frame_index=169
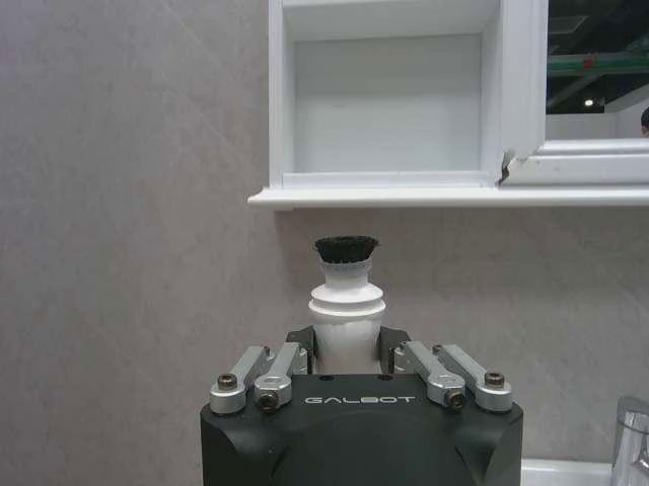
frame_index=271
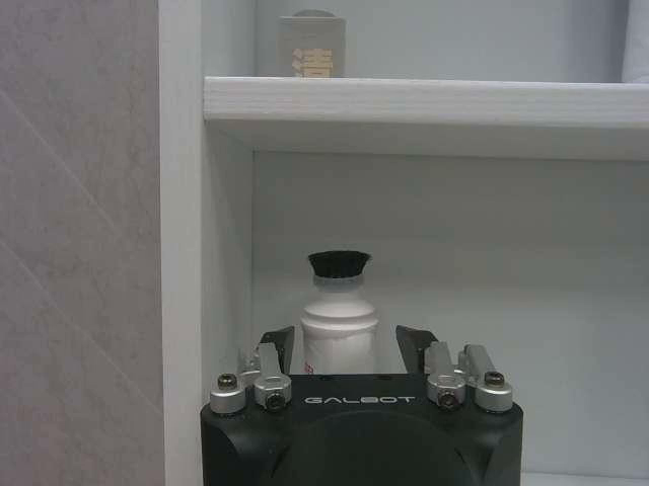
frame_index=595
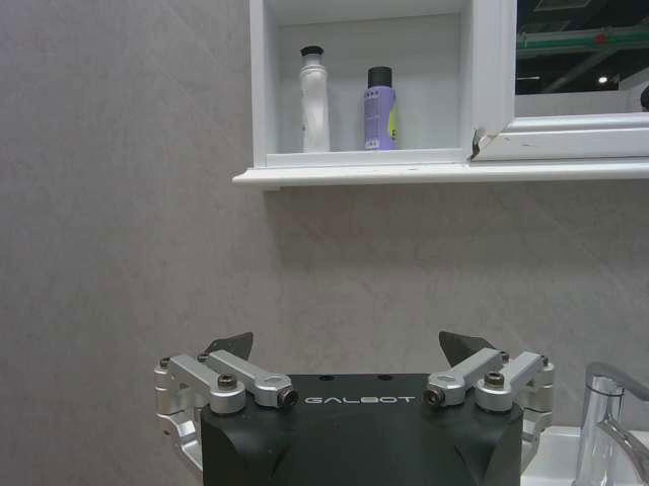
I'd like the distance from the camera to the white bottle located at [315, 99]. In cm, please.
54.3 centimeters
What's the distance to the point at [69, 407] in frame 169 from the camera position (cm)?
66.7 centimeters
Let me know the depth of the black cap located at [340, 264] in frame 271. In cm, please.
19.6 centimeters
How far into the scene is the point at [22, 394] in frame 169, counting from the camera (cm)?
67.7 centimeters
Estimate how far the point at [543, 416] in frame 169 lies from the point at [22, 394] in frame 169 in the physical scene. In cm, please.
84.7 centimeters
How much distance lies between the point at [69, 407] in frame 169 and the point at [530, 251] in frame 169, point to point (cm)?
78.2 centimeters
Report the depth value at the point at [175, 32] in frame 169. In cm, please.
61.3 centimeters
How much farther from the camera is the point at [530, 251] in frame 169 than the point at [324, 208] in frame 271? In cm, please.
31.2 centimeters
